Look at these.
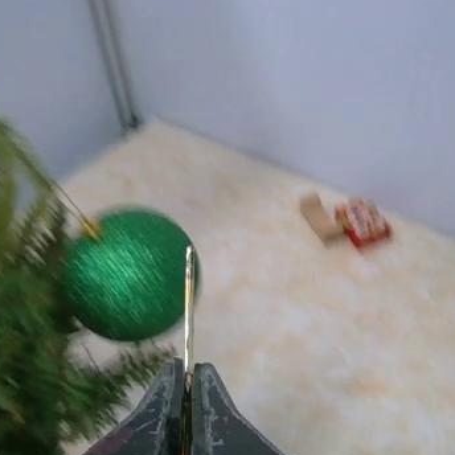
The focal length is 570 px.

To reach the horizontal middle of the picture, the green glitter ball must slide right.
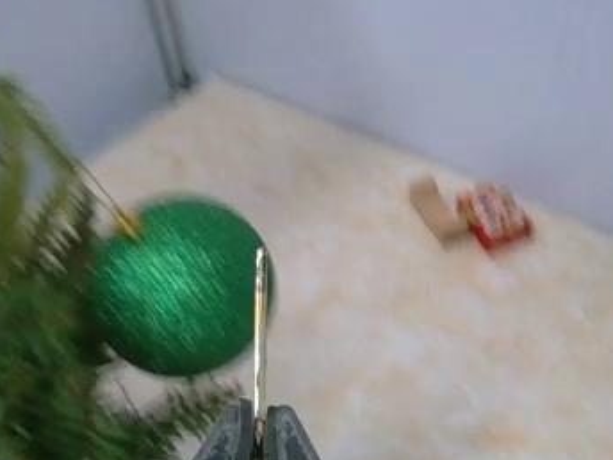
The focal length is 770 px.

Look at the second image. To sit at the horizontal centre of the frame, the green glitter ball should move right.
